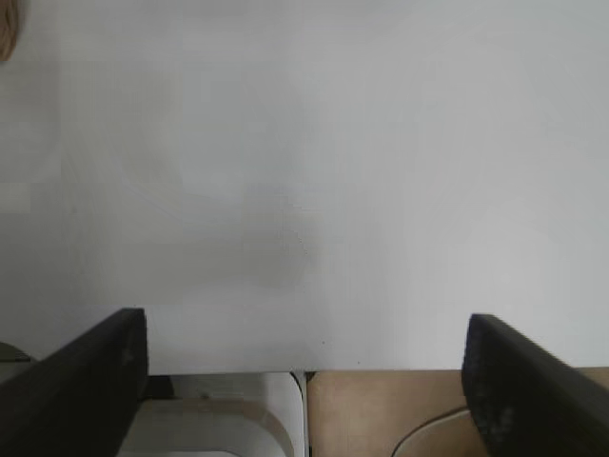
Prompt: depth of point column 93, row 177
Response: 27.7 cm

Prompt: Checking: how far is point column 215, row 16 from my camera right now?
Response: 27.8 cm

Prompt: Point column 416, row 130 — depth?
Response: 27.1 cm

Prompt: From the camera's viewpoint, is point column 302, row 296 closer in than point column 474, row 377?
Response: No

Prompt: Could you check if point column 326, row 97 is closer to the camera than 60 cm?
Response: Yes

